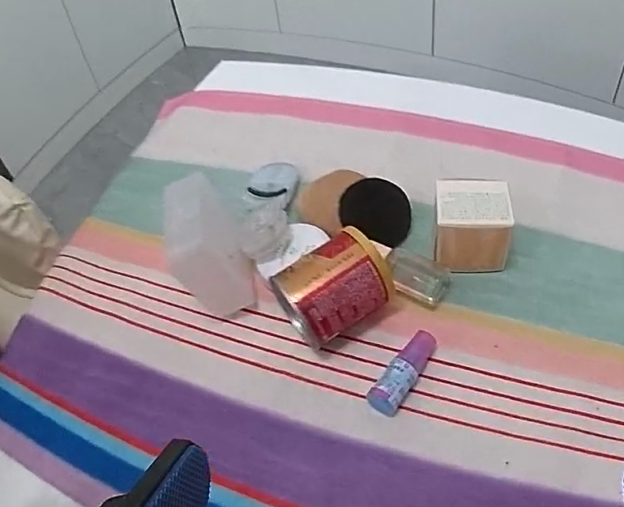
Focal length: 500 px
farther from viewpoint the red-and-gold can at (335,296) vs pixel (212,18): pixel (212,18)
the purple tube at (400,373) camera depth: 28.8 cm
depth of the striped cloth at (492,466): 25.9 cm
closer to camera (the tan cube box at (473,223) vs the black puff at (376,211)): the tan cube box
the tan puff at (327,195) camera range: 38.9 cm
